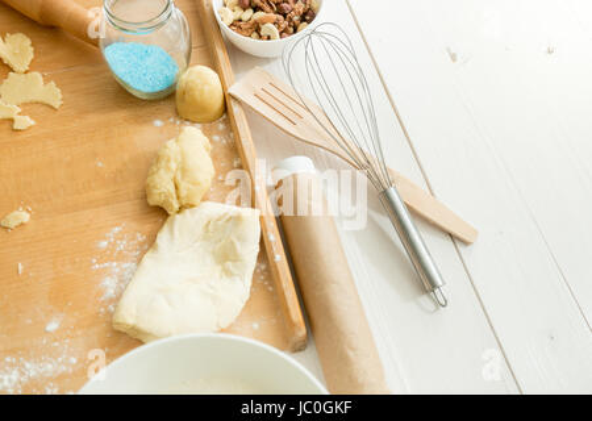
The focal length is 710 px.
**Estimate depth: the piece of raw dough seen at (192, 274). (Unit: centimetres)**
59.4cm

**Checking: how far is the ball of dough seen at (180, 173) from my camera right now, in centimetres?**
61.3cm

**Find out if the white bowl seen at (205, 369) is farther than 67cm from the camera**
nope

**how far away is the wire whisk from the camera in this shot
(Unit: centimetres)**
70.2cm

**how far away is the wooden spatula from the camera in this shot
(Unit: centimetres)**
67.2cm

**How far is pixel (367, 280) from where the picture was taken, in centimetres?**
63.8cm

